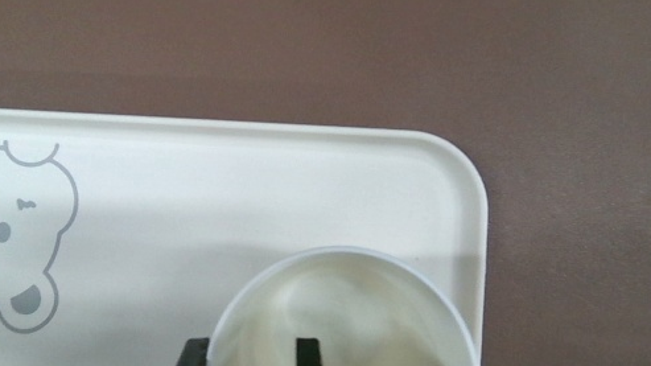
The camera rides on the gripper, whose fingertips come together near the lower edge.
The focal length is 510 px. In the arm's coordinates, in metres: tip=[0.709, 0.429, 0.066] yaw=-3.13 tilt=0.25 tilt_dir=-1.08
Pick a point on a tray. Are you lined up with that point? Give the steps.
Tray: at (48, 253)
Going straight down, the gripper lands at: (250, 365)
Gap right in the image ≈ -0.106 m
Gap up in the image ≈ 0.034 m
Image right, in the arm's axes = (cos(yaw), sin(yaw)) = (cos(-3.13), sin(-3.13)) = (-1.000, -0.012)
Image up, in the arm's axes = (-sin(yaw), cos(yaw)) = (0.012, -1.000)
Move = gap right × image right + gap up × image up = -0.106 × (-1.000, -0.012) + 0.034 × (0.012, -1.000) = (0.106, -0.033) m
Target = tip + move = (0.709, 0.429) + (0.106, -0.033) = (0.815, 0.396) m
Distance to move = √(0.106² + (-0.033)²) = 0.111 m
Lined up (within 0.02 m)? 0.111 ≥ 0.02, so no
